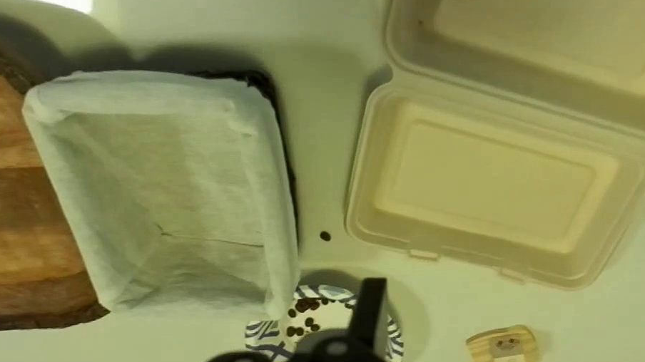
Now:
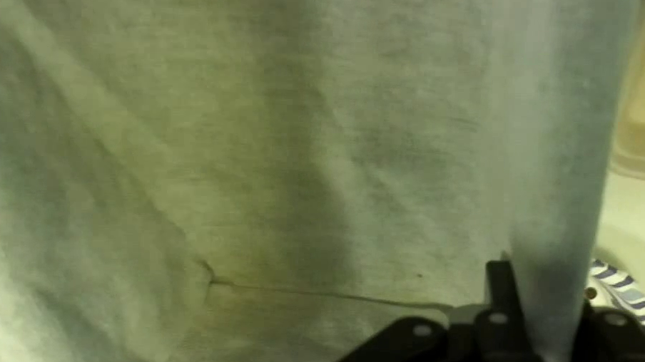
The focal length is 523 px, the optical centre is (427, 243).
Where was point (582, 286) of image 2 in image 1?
moved
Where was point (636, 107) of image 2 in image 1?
[378, 199]
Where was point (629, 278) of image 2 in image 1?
hidden
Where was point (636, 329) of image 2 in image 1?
on the gripper
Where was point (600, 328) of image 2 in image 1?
on the gripper
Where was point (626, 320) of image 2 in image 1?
on the gripper
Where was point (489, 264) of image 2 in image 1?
moved
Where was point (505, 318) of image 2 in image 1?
on the gripper
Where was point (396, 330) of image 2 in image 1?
on the gripper
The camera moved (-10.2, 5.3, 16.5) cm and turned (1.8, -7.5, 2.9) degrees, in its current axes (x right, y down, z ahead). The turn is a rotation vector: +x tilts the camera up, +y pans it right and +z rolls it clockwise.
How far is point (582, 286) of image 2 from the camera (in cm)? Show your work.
In image 1: it moved, so can't triangulate
Estimated depth: about 13.0 cm
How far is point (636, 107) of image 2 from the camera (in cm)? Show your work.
In image 1: (378, 199)
Lens distortion: small
With the camera's turn undone = (378, 199) rotated by (-1.8, 7.5, -2.9) degrees = (445, 216)
Shift in x = 445 - 636 = -191 px
Pixels from centre = 445 - 427 = 18 px
Depth = (focal length * move right - pixels from centre * move ahead) / shift = (523 * (-10.2) - 18 * 16.5) / (-191) = (-5334.6 - 297) / (-191) = -5631.6 / (-191) = 29.5 cm
